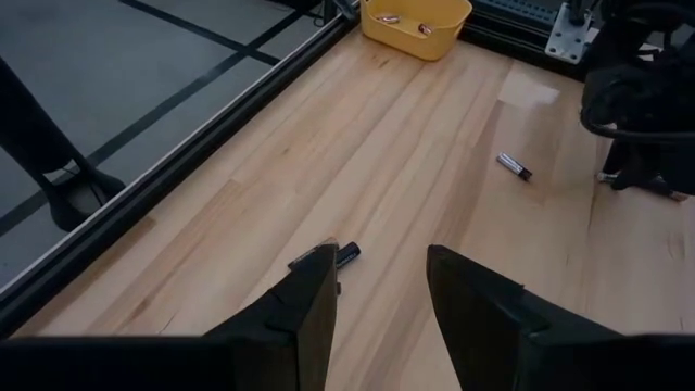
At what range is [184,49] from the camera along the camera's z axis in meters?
1.898

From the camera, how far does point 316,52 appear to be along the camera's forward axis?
493 mm

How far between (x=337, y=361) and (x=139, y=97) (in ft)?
5.939

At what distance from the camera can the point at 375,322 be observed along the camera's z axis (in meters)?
0.290

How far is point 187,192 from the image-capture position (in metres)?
0.351

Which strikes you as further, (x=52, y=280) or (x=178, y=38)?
(x=178, y=38)

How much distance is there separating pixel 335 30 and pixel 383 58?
0.277 feet

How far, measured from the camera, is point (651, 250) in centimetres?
35.1

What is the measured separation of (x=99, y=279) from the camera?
0.962ft

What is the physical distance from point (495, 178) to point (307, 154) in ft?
0.693

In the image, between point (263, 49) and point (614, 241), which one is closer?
point (614, 241)

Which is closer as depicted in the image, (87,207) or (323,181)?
(323,181)

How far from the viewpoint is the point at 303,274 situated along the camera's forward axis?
0.083 m

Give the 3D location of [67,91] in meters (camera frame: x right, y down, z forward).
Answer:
(-1.333, -0.505, 1.645)

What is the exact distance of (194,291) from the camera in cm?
29.3

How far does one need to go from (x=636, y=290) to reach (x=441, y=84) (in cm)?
32.5

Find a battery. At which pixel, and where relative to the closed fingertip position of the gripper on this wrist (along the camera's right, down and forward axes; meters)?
[345,252], offset (-0.014, 0.029, 0.202)

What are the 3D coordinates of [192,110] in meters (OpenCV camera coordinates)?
(-0.730, -0.411, 1.627)
